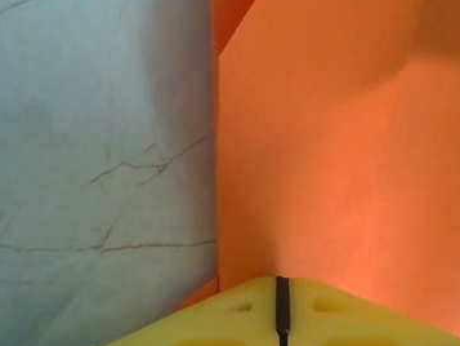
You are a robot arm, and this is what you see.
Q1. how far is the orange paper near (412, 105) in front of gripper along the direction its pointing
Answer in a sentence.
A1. Depth-wise, along the approach, the orange paper near (412, 105) lies in front of the fingers by 0.024 m.

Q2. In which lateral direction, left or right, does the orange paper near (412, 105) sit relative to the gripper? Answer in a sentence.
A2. In this image, the orange paper near (412, 105) sits on the gripper's right.

